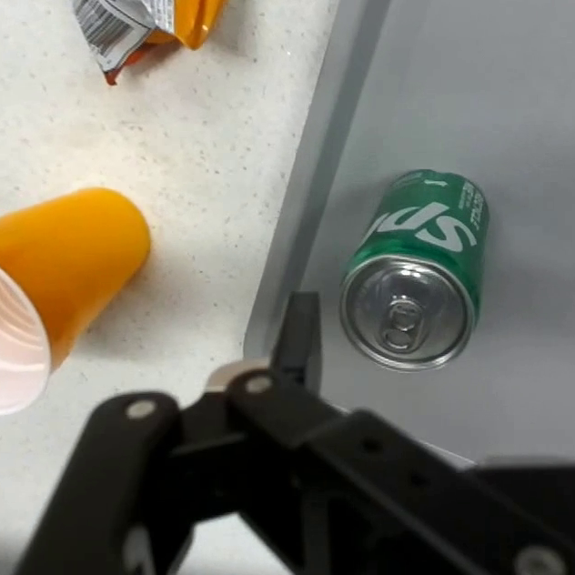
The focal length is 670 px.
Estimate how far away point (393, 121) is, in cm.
33.8
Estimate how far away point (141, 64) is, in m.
0.35
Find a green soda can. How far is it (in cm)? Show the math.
Position in the image: (410, 291)
Opposite edges: (349, 262), (482, 277)
Apparent span = sqrt((482 - 349)**2 + (277 - 262)**2) = 134 px
Real span ~ 5.3 cm
Distance = focal length * real span / apparent span = 670 * 5.3 / 134 = 26.5 cm
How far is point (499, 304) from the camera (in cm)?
36.4
